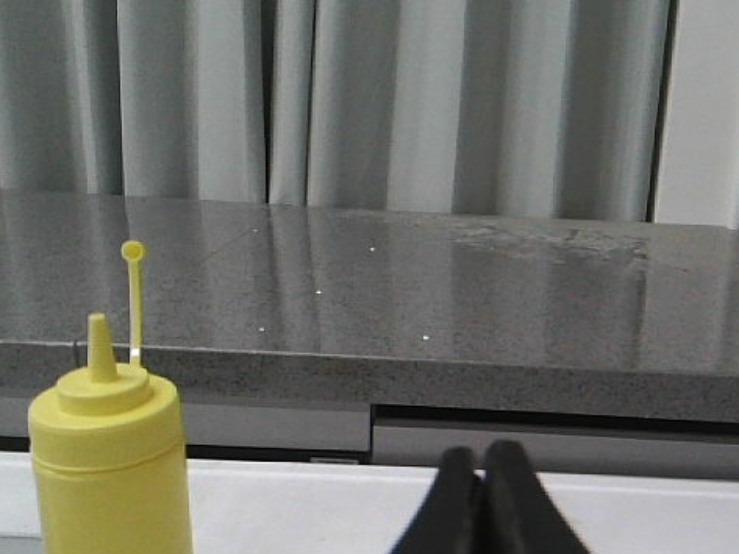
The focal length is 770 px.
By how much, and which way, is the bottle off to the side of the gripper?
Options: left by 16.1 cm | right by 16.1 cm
left by 16.1 cm

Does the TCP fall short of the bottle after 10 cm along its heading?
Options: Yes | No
Yes

